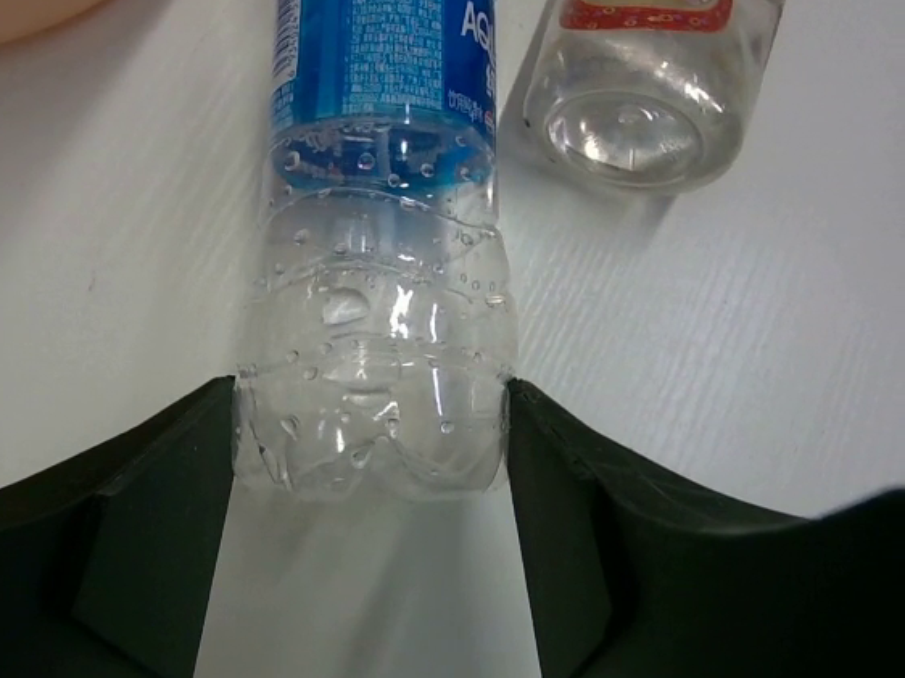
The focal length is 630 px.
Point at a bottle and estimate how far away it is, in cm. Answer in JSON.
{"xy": [664, 23], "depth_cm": 15.5}
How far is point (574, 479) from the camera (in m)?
0.089
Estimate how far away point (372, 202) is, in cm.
13.8
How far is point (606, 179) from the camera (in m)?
0.188
